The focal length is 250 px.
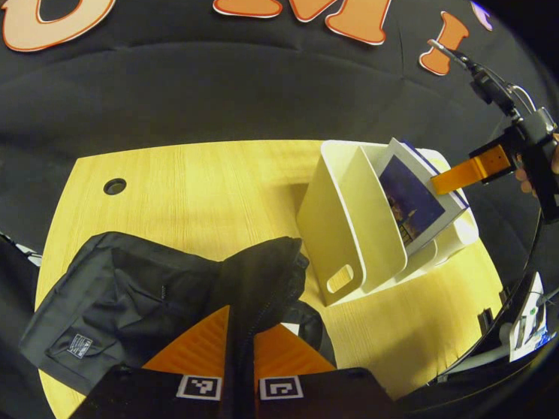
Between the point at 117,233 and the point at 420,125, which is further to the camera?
the point at 420,125

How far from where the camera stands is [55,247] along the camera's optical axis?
1.086 ft

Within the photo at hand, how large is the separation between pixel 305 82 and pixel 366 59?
6.94 inches

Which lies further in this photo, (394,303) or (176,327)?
(394,303)

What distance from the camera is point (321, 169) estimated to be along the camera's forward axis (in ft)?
1.27

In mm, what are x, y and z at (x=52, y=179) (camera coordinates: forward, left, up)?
(475, 665, 113)

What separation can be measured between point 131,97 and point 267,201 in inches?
15.91

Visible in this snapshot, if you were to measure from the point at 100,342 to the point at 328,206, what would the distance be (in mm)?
389

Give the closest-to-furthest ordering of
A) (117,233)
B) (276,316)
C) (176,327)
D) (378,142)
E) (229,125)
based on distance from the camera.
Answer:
(276,316)
(176,327)
(117,233)
(229,125)
(378,142)

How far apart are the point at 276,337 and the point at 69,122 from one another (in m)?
0.63

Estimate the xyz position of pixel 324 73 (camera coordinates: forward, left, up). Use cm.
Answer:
(47.5, -12.1, 35.8)

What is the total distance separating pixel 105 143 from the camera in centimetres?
47.5

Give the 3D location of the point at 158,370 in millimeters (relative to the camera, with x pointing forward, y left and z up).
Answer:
(64, 43, -72)

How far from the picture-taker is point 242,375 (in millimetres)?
73

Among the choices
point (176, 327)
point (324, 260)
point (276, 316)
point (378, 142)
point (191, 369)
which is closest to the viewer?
point (191, 369)

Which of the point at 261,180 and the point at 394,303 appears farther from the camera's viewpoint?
the point at 261,180

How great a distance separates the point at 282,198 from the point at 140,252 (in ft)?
1.09

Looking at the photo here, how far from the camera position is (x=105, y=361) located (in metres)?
0.17

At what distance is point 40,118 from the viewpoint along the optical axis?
0.31 m

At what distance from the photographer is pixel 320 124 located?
64.5 centimetres

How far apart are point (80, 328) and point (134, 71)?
51.2cm

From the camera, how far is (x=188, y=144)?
1.940ft

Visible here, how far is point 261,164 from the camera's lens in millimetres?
603
